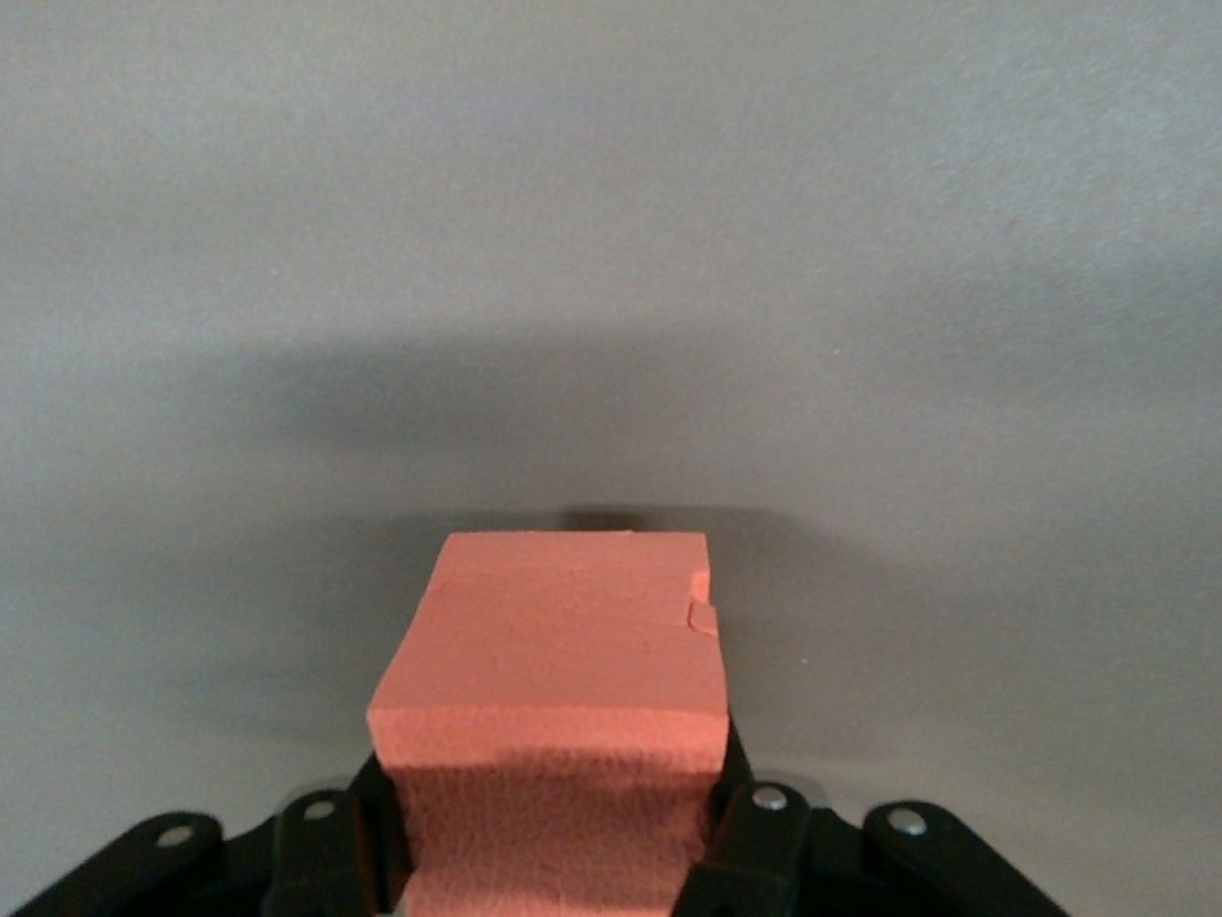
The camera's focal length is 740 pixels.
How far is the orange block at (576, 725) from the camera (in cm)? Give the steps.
True span ≈ 6.0 cm
Edges: (371, 725), (728, 725)
Span in the image = 728 - 371 = 357 px
Depth = focal length × true span / span in the image = 740 × 6.0 / 357 = 12.4 cm
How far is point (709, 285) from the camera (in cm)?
18.9
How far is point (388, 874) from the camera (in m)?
0.121
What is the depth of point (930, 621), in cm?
20.1
